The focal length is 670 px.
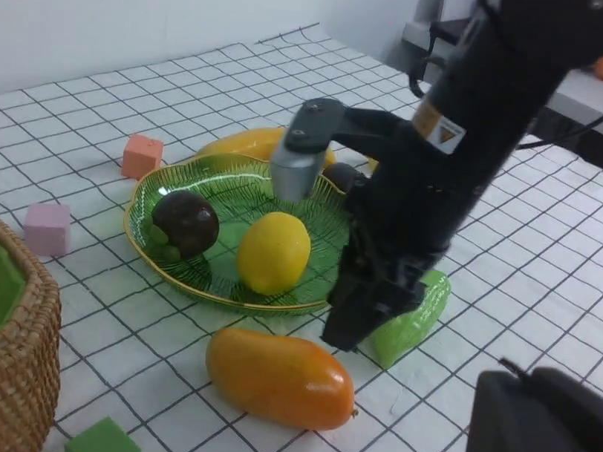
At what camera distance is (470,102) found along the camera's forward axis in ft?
1.20

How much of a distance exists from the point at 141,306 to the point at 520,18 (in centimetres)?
39.7

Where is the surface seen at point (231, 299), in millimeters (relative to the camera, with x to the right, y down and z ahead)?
(-65, 69, 619)

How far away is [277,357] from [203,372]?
86 mm

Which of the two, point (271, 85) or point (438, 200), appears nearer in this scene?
point (438, 200)

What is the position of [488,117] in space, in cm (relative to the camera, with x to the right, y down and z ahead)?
(9.8, -5.7, 36.4)

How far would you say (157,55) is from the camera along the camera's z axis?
1.04m

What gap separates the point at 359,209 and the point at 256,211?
0.33m

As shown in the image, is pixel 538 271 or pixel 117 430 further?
pixel 538 271

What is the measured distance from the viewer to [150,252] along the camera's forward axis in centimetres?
60.7

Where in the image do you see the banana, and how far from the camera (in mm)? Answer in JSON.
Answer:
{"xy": [240, 145], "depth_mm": 770}

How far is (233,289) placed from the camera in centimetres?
62.7

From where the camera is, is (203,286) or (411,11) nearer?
(203,286)

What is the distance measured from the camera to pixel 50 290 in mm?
413

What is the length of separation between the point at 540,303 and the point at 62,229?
49.1cm

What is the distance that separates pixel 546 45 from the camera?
13.32 inches

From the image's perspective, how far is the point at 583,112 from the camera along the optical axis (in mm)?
1331

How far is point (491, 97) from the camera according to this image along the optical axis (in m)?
0.36
